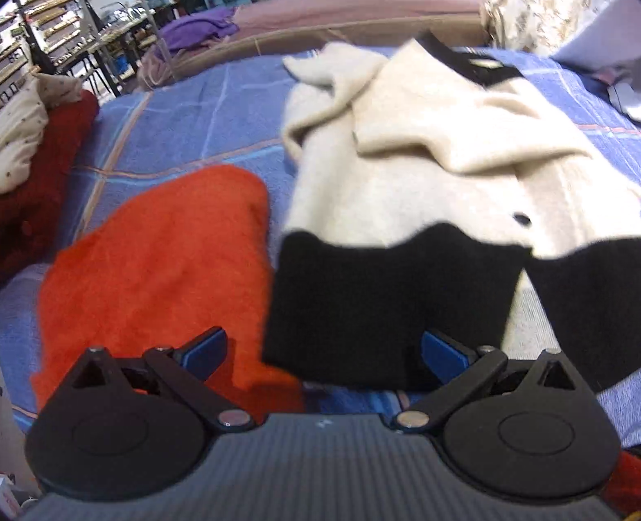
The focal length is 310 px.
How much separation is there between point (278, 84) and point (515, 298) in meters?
0.415

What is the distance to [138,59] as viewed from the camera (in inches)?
84.78

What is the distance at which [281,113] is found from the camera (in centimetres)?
36.3

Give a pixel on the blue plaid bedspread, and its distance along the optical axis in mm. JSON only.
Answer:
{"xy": [189, 116], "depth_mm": 390}

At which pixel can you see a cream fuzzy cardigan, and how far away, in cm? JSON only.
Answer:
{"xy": [422, 174], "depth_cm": 24.4}

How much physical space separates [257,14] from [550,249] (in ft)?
3.589

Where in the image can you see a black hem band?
(385, 296)

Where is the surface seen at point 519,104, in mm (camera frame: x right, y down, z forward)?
(219, -171, 248)

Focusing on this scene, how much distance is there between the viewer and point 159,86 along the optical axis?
73.9cm

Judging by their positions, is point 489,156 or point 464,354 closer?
point 464,354

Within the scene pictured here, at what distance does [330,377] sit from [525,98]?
366 mm

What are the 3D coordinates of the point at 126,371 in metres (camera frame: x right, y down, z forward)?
(-0.063, 0.036, 0.080)

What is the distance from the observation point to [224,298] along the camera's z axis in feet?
0.566

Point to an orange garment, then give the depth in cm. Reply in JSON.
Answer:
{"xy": [164, 272], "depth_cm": 18.9}

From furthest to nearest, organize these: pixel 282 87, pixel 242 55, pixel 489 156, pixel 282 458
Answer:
1. pixel 242 55
2. pixel 282 87
3. pixel 489 156
4. pixel 282 458

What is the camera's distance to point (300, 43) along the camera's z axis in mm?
707

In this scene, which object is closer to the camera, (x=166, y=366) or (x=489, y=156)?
(x=166, y=366)

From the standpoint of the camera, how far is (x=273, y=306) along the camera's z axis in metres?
0.166

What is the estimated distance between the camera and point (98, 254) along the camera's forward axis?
0.216m

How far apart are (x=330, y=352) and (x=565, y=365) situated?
0.399 ft

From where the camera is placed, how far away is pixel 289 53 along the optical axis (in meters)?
0.727
